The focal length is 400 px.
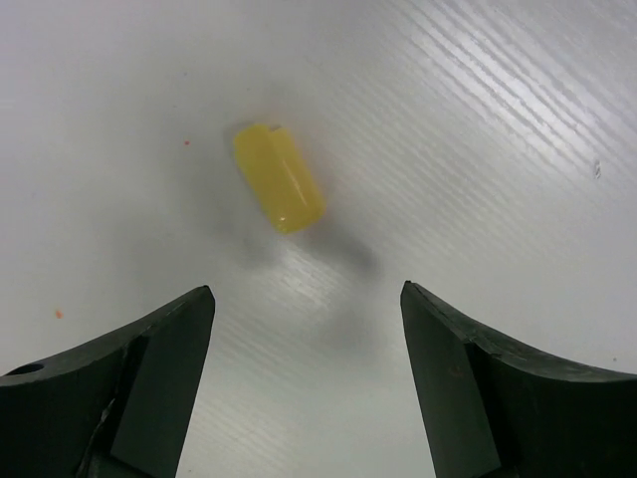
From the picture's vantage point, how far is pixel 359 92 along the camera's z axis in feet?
0.486

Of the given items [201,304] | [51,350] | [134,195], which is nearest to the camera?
[201,304]

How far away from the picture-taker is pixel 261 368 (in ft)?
0.655

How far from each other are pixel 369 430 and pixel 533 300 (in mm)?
107

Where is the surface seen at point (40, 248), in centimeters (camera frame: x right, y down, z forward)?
(-13.5, 0.3, 18.7)

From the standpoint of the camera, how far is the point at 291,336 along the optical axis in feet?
0.625

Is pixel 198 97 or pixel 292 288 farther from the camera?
pixel 292 288

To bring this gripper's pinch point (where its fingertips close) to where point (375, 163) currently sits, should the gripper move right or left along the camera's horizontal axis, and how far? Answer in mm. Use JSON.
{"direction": "right", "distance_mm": 27}

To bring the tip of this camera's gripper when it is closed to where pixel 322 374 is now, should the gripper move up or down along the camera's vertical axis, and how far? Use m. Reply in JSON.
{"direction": "down", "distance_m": 0.047}

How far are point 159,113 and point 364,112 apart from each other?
83 mm

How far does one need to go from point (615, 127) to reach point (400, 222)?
8.5 cm

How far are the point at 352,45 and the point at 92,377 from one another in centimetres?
13.1

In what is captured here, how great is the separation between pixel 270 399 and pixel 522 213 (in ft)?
0.496

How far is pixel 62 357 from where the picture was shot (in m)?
0.084

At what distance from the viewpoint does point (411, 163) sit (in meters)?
0.156

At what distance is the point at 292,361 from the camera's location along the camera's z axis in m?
0.196

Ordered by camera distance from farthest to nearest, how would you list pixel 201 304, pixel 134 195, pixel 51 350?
pixel 51 350 > pixel 134 195 > pixel 201 304

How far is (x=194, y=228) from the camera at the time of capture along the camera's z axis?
0.575ft

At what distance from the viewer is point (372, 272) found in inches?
6.85

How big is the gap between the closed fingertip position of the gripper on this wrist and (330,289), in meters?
0.032

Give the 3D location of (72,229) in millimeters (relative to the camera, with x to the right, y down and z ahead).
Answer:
(-116, -6, 182)

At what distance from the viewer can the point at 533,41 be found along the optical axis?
0.447 feet

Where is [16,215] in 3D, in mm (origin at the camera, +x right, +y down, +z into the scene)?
(-143, -12, 182)

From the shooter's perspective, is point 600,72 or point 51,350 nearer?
point 600,72

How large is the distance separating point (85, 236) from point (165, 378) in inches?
4.38

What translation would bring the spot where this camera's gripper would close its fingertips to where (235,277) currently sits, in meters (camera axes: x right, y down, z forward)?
(-0.034, -0.003, 0.033)
